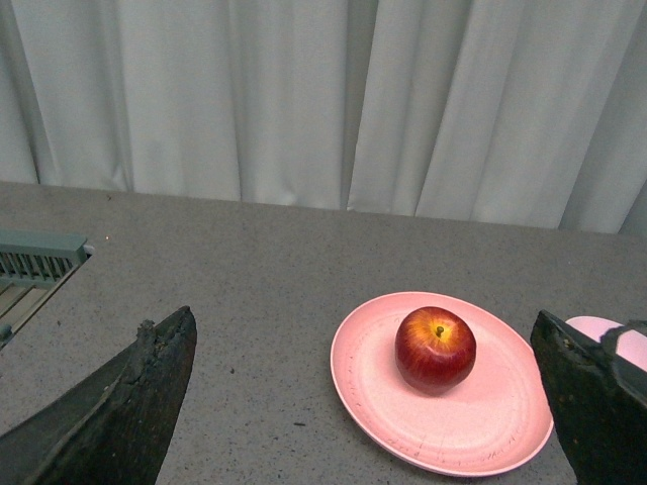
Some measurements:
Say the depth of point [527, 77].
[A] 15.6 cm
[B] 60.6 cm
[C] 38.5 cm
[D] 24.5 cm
[B]
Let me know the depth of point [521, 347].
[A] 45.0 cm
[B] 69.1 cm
[A]
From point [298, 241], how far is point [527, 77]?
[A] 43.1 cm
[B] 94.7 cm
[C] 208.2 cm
[A]
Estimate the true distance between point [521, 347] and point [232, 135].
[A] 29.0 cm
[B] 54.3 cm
[B]
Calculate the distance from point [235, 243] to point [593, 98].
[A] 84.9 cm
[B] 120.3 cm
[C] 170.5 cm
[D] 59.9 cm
[D]
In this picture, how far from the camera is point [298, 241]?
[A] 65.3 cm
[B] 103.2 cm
[A]
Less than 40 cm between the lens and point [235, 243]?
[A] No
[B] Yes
[A]
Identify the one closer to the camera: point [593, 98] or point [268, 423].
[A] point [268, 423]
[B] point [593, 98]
[A]
